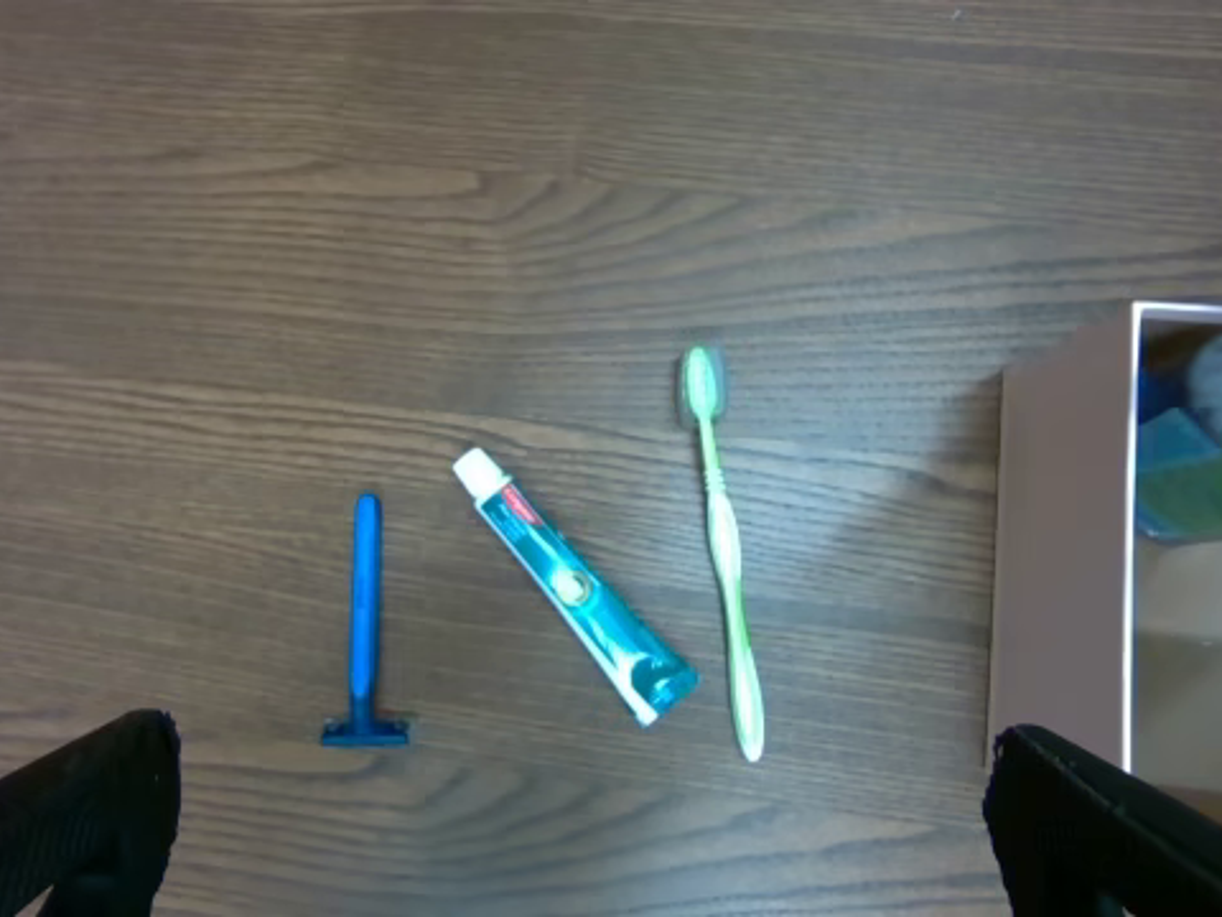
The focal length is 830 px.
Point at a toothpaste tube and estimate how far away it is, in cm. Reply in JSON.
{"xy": [568, 615], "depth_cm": 37.0}
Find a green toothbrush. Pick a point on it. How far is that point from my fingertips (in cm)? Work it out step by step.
Where the fingertips would meet: pixel (582, 754), depth ≈ 9.5 cm
Green toothbrush: pixel (721, 551), depth ≈ 37.5 cm
Ahead = object depth − fingertip depth = 37.5 − 9.5 = 28.0 cm
Right of the fingertips ≈ 6.0 cm
Down from the fingertips ≈ 0.7 cm
Straight-line distance = √(ahead² + right² + down²) = √(28.0² + 6.0² + 0.7²) = 28.6 cm
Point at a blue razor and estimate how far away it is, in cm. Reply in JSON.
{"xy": [367, 625], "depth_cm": 37.2}
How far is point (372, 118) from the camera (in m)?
0.420
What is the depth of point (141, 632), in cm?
39.2
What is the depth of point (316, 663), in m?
0.386
